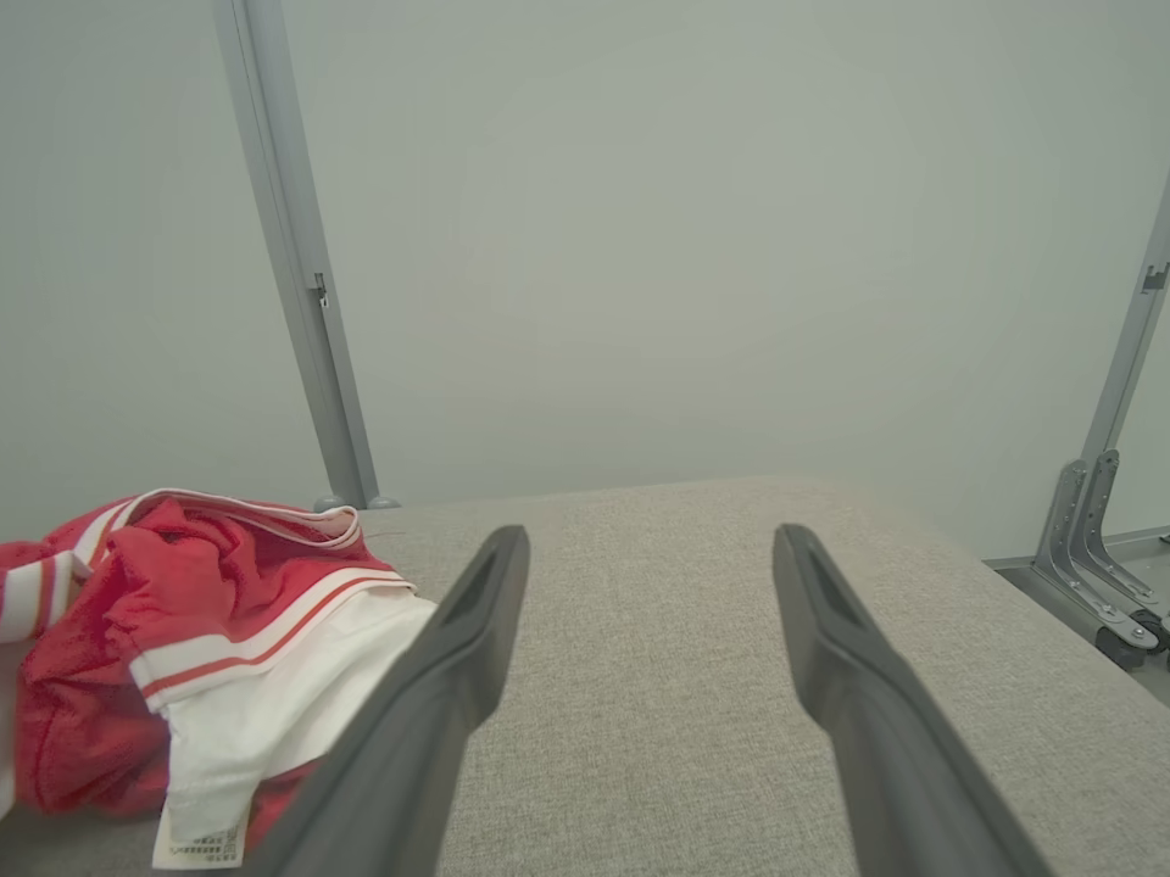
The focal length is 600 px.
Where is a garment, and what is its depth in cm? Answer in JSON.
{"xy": [127, 635], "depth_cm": 18.2}
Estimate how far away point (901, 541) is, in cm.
40.3
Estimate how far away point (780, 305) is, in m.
0.686
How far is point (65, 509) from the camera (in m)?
0.674
